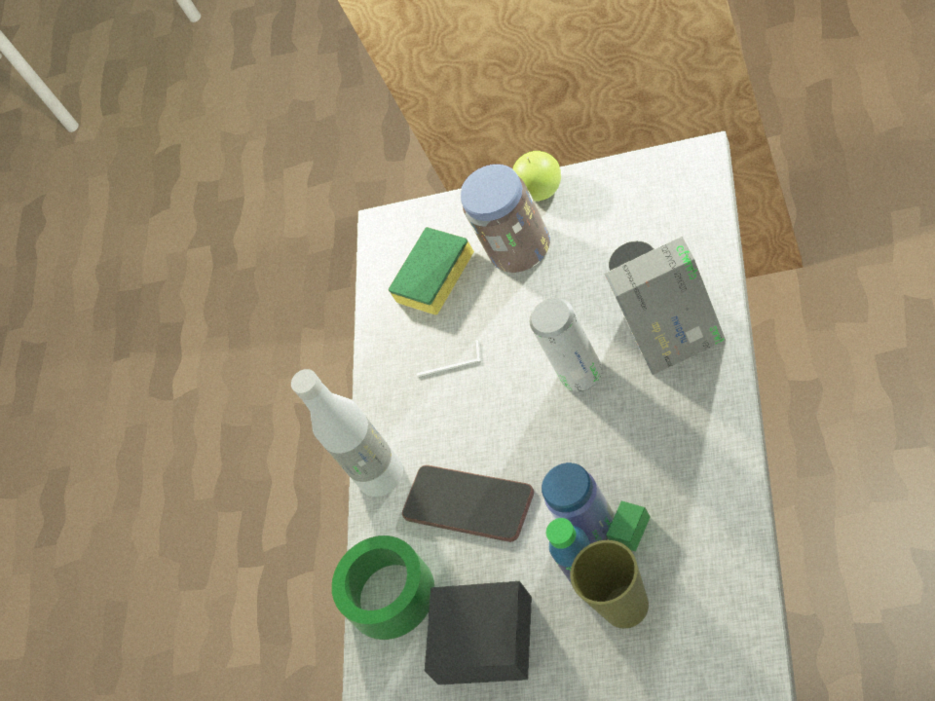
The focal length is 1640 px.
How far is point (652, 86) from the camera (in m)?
2.500
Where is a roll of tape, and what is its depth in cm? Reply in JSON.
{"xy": [366, 566], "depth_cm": 190.4}
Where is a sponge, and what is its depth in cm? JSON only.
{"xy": [430, 270], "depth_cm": 208.8}
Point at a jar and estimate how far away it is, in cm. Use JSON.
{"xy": [504, 218], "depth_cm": 198.6}
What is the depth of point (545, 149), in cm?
262.6
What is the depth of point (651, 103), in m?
2.535
